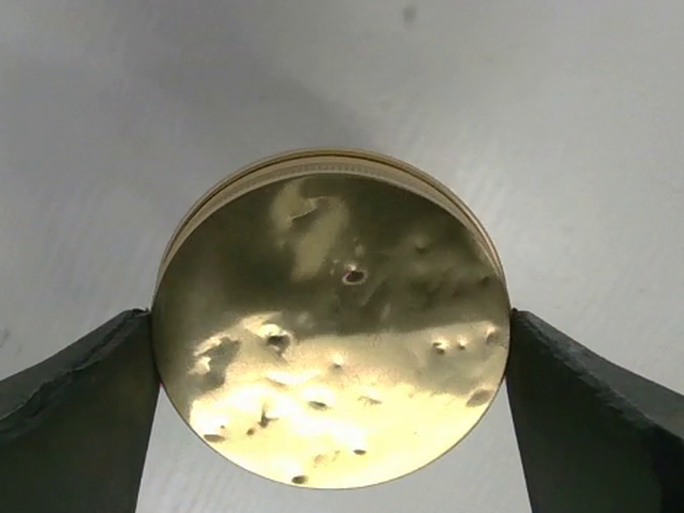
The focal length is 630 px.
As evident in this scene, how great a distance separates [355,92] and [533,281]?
0.091m

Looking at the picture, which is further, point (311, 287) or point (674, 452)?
point (311, 287)

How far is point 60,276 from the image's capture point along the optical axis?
0.670 feet

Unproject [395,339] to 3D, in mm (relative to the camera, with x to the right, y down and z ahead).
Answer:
(11, 18, 136)

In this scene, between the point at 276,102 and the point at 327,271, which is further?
the point at 276,102

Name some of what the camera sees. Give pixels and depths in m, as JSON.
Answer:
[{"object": "round shiny gold lid", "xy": [327, 285], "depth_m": 0.131}]

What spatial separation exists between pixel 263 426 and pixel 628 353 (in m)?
0.157

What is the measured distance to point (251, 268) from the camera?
129mm

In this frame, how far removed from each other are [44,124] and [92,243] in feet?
0.129

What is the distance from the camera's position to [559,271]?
0.223 m

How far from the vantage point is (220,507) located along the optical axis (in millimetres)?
236

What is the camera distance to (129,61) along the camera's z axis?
0.188m

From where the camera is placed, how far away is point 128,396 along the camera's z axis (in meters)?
0.120

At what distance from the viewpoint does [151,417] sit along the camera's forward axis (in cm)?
13.6

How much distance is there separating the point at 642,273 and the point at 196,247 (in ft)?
0.558

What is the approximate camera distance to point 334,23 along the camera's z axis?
19.1cm

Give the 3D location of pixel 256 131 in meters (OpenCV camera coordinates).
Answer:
(-0.027, -0.039, 0.198)
